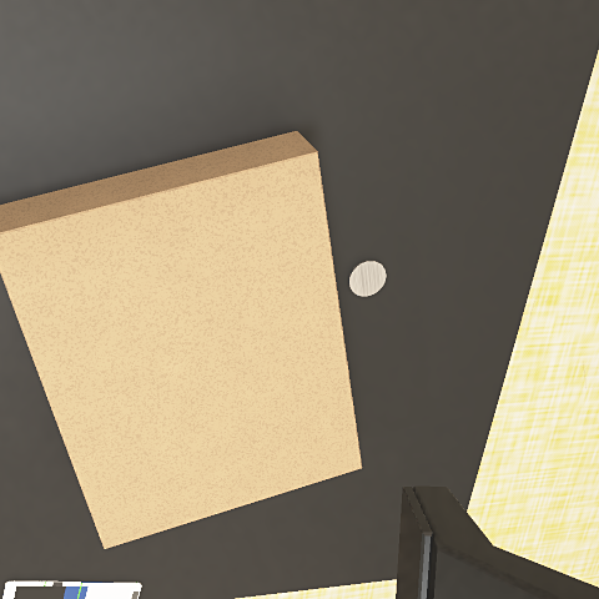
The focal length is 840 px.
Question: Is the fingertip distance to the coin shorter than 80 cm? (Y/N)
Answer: Y

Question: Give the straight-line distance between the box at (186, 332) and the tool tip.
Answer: 29.4 cm

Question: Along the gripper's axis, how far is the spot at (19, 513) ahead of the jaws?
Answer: 34.3 cm

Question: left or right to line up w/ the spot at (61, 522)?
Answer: left

